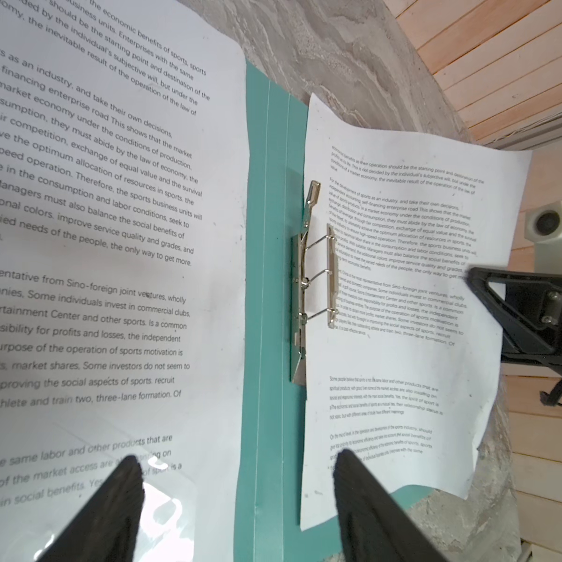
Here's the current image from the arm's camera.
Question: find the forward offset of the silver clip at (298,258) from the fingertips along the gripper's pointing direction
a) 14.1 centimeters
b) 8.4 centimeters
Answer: a)

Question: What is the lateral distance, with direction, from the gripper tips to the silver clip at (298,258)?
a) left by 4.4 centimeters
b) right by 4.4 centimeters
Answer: b)

